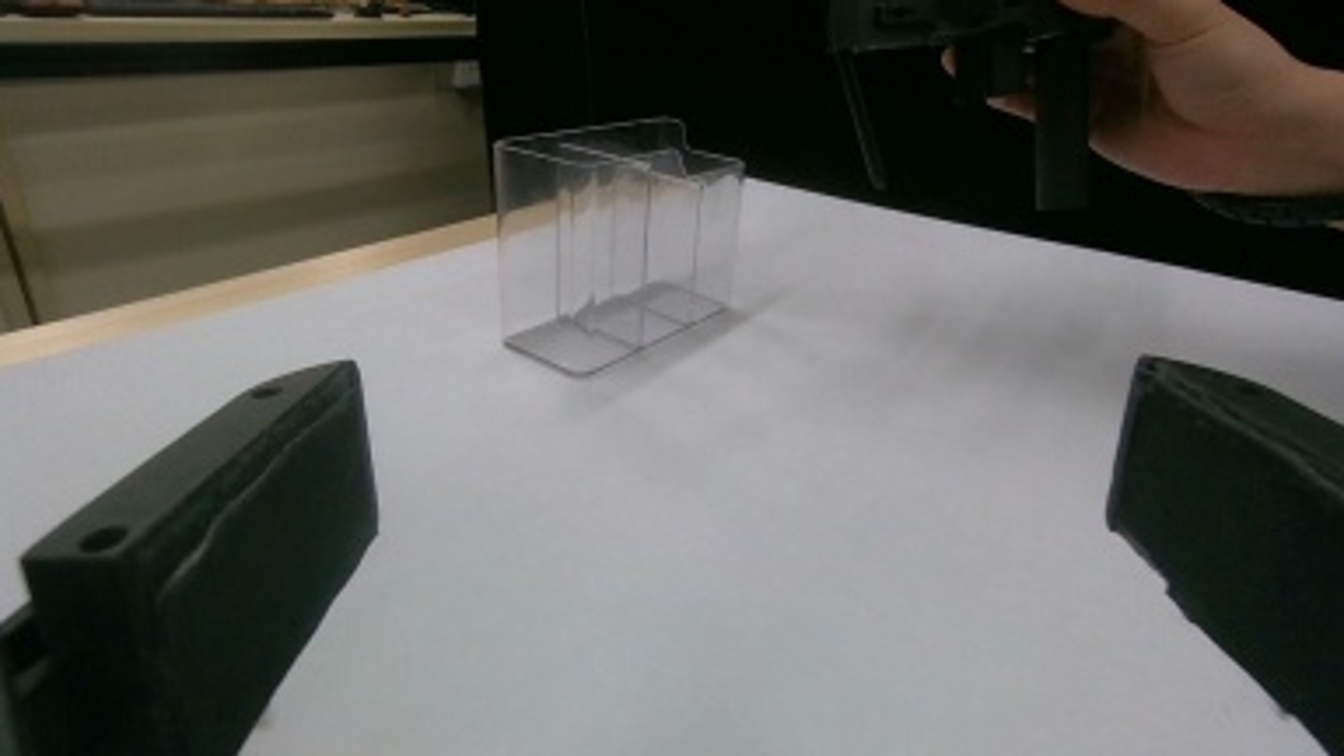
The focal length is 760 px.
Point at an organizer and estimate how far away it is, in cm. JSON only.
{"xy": [617, 204], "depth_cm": 33.8}
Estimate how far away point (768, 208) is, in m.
0.647
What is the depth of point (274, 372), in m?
0.346
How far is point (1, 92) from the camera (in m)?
1.131
